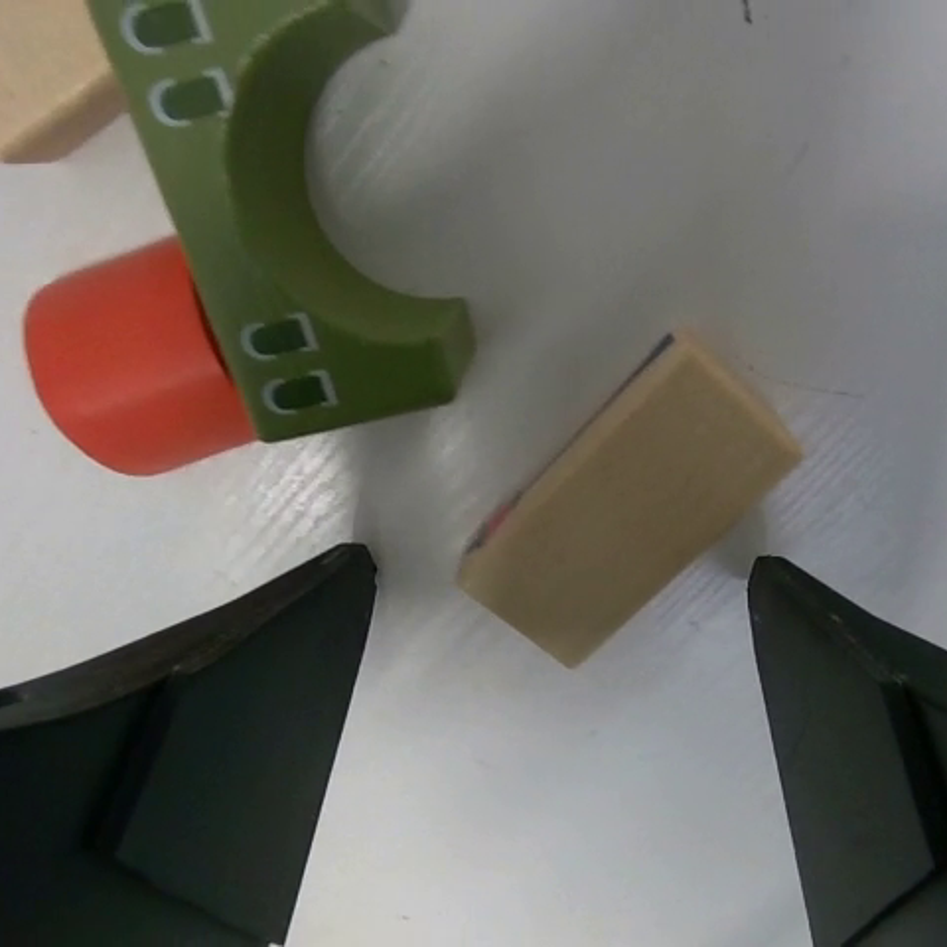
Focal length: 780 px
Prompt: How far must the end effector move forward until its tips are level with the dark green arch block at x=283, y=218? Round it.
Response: 2 centimeters

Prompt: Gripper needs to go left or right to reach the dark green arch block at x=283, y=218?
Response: left

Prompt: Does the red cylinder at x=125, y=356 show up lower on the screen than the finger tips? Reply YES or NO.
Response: NO

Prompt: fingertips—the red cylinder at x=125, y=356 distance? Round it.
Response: 8 centimeters

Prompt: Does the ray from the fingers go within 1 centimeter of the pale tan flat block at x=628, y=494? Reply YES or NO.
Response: NO

